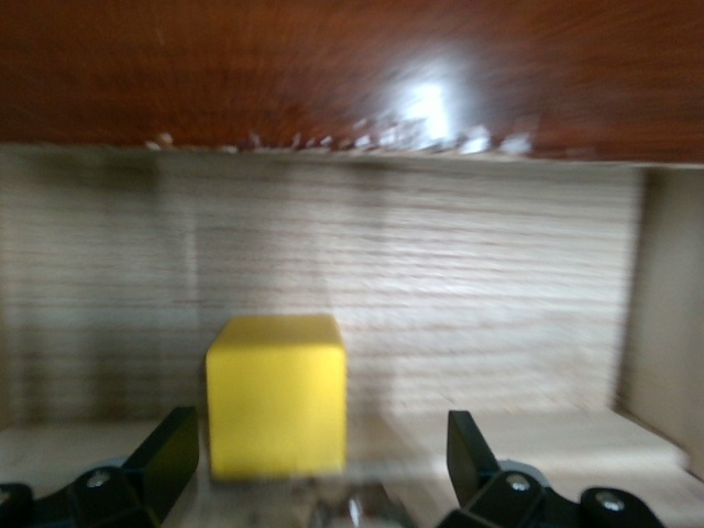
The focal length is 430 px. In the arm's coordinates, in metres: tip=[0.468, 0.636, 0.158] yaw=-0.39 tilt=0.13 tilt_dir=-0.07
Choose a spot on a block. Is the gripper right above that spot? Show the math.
Block: pixel (276, 396)
Where the gripper would land: (326, 420)
Error right in the image ≈ -0.019 m
Error up in the image ≈ 0.014 m
Image right, in the arm's axes = (cos(yaw), sin(yaw)) = (cos(-0.39), sin(-0.39)) = (0.925, -0.380)
Image up, in the arm's axes = (-sin(yaw), cos(yaw)) = (0.380, 0.925)
Move = error right × image right + error up × image up = -0.019 × (0.925, -0.380) + 0.014 × (0.380, 0.925) = (-0.012, 0.020) m
New position = tip + move = (0.468, 0.636) + (-0.012, 0.020) = (0.456, 0.656) m
Distance to move = √((-0.012)² + 0.020²) = 0.023 m
Lined up (within 0.02 m)? 0.023 ≥ 0.02, so no
